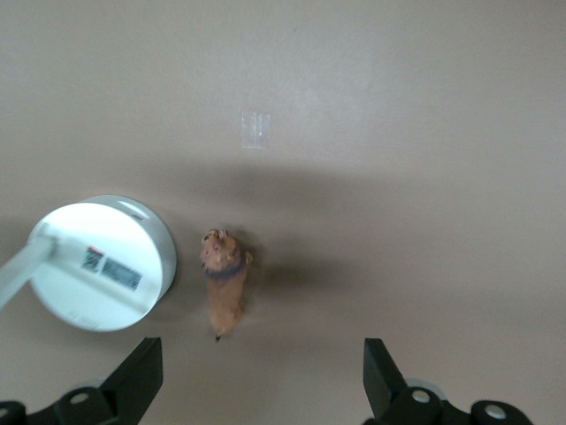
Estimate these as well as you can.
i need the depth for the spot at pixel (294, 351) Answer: approx. 34.5 centimetres
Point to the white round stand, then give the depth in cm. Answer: (99, 262), 30.1 centimetres
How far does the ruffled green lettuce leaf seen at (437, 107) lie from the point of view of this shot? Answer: not in frame
